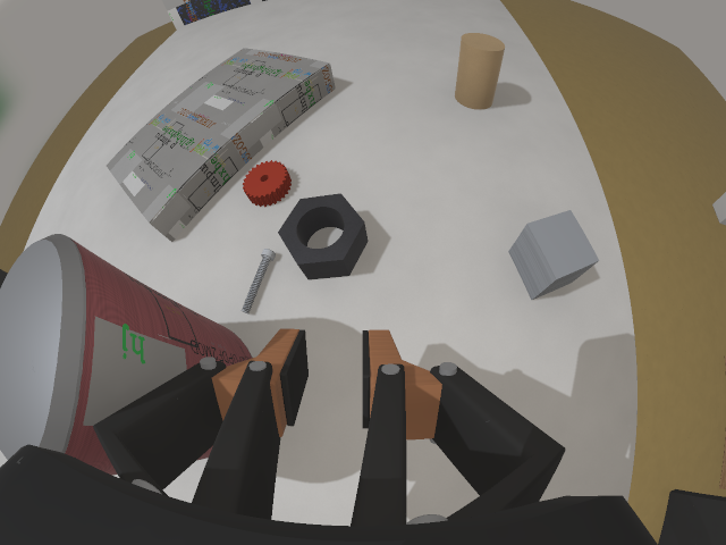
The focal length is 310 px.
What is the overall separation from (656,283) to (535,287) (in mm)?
1448

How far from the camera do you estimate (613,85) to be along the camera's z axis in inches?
58.19

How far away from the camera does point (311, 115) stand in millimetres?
218

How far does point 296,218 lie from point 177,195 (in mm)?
88

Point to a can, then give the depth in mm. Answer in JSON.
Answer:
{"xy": [89, 348], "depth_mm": 48}

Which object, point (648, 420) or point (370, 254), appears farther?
point (648, 420)

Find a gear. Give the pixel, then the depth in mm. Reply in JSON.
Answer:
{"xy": [267, 183], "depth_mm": 180}

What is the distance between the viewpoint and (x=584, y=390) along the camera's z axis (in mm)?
124

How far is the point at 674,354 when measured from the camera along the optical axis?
0.805m

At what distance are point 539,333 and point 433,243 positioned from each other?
0.074 meters

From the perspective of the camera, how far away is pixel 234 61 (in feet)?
0.759

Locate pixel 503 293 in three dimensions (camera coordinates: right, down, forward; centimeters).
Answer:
(7.2, 1.1, 14.9)

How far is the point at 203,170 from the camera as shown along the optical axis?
0.176m

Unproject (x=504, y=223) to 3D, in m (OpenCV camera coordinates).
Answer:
(0.081, -0.028, 0.165)

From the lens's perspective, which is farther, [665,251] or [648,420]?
[665,251]

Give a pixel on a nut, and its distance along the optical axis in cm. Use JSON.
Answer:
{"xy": [319, 219], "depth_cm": 16.6}

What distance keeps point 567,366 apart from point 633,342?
0.169ft

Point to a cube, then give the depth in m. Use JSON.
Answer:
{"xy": [551, 253], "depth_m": 0.123}

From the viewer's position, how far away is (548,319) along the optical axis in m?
0.141

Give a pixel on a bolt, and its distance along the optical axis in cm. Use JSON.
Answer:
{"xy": [258, 278], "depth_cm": 16.1}

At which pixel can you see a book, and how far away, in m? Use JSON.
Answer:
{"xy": [214, 133], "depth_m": 0.186}

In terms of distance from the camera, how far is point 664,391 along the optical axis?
0.762 metres

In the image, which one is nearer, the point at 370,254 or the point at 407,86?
the point at 370,254
